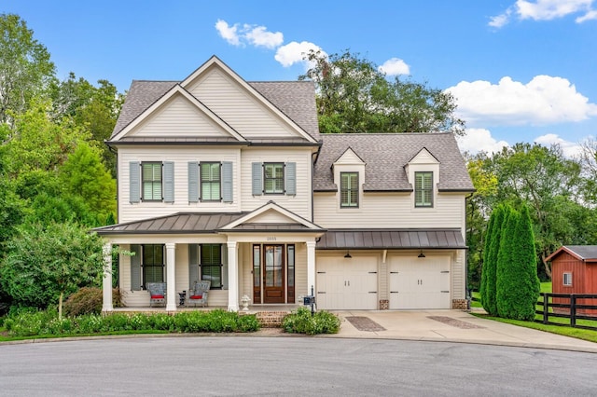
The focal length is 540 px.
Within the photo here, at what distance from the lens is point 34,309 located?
1977cm

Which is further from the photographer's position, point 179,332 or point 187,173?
point 187,173

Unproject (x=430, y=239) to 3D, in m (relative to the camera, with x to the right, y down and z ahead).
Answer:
(5.46, 1.72, 22.16)

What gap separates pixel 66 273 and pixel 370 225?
1199cm

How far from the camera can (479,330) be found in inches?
647

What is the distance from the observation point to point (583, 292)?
2233 cm

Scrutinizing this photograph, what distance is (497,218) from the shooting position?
20.4 metres

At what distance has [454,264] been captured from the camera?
22.7m

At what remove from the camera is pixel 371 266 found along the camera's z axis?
22.5 meters

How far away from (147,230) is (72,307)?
12.6 ft

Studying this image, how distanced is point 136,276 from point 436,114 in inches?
1075

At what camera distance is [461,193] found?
74.3ft

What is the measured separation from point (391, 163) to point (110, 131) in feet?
92.6

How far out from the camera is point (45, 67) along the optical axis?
129 ft

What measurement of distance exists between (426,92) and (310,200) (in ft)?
73.9

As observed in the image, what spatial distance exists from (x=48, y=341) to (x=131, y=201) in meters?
6.38

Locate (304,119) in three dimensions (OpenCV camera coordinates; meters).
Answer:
(0.26, -3.33, 22.62)

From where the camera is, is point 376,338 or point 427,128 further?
point 427,128

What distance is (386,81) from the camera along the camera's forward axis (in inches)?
1598

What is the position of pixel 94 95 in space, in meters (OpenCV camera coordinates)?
(-18.35, -9.28, 48.19)

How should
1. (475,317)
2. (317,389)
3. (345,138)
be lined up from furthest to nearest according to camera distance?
1. (345,138)
2. (475,317)
3. (317,389)

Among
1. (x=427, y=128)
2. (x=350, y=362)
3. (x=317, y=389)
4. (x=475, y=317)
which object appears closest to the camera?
(x=317, y=389)
